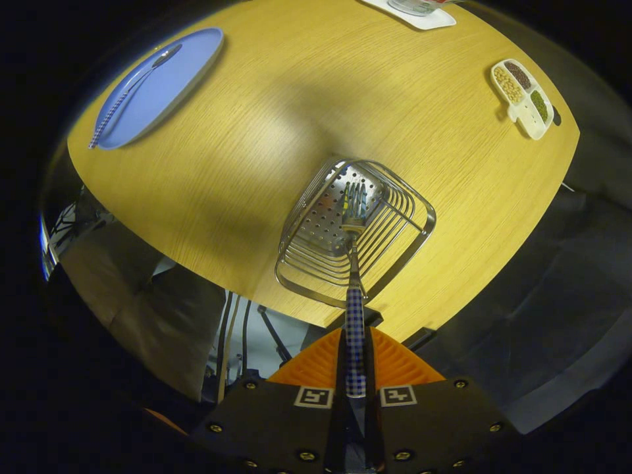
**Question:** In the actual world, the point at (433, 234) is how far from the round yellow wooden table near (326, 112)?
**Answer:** 20.9 centimeters.

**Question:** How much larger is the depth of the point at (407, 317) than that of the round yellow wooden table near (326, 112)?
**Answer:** 13.2 centimeters.

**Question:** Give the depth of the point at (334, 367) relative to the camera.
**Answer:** 8.7 centimeters.

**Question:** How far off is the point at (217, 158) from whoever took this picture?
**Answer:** 19.7 centimeters.

